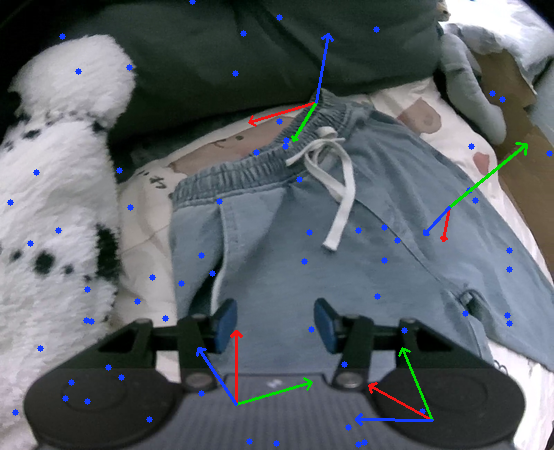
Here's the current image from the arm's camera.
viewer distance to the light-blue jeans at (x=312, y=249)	10.0 inches
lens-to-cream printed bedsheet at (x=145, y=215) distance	9.1 inches
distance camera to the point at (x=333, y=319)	4.0 inches
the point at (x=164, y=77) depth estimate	8.6 inches
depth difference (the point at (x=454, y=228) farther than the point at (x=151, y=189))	2.8 inches
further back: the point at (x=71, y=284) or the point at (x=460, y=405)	The point at (x=71, y=284)
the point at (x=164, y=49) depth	7.7 inches
